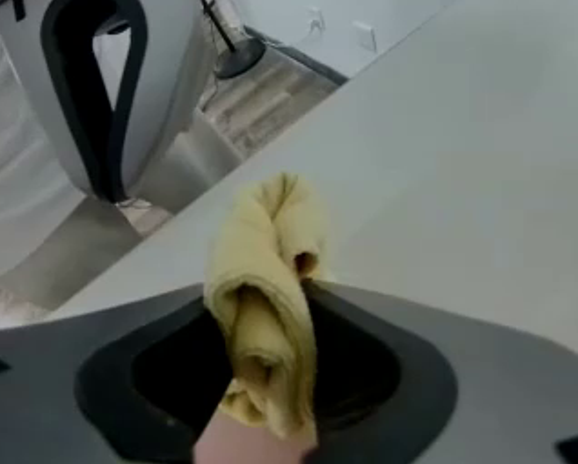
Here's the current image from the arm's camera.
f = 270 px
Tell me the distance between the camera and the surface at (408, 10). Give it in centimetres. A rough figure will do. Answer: 56 centimeters
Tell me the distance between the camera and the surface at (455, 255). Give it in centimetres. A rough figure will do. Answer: 16 centimeters
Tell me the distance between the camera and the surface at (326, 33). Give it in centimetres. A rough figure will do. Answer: 93 centimeters
